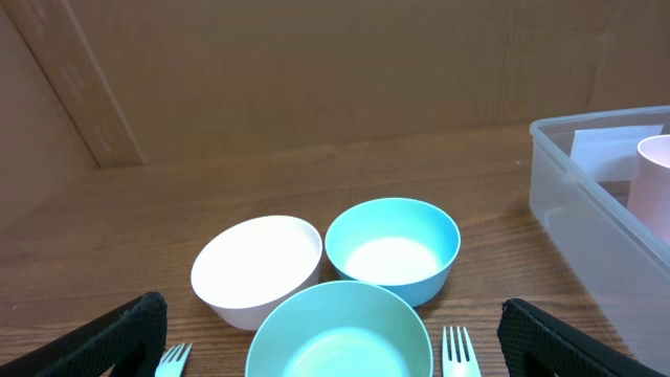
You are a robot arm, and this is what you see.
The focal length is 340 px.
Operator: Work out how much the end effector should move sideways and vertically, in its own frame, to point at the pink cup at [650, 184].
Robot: 26.6 cm right / 4.9 cm down
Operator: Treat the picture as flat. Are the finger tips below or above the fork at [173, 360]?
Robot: Above
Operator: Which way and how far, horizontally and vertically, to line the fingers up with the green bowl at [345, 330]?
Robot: 0.9 cm right / 14.9 cm down
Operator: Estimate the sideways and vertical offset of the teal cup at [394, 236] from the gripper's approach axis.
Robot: 6.3 cm right / 13.6 cm down
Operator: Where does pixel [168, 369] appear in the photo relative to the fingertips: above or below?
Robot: Below
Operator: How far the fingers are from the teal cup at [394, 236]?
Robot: 28.3 cm
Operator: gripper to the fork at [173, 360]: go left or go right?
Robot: Left
